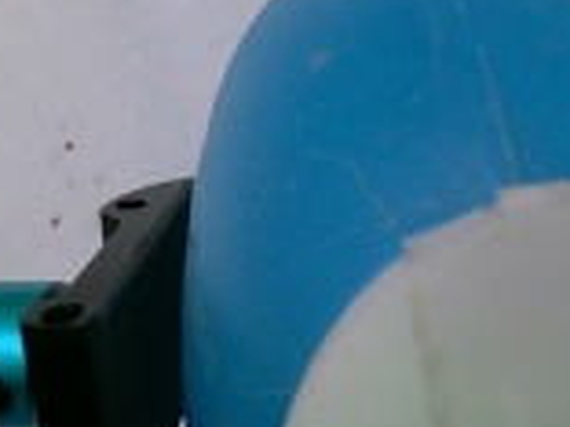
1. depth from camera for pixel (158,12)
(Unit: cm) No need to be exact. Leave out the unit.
24
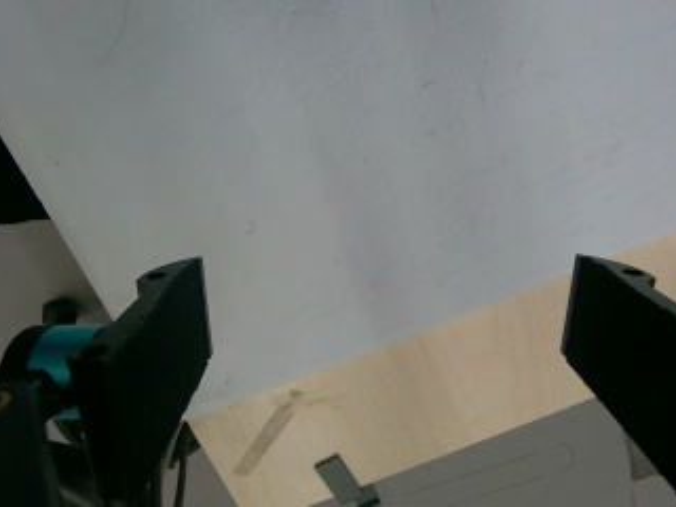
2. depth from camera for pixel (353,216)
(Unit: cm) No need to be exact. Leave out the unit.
27
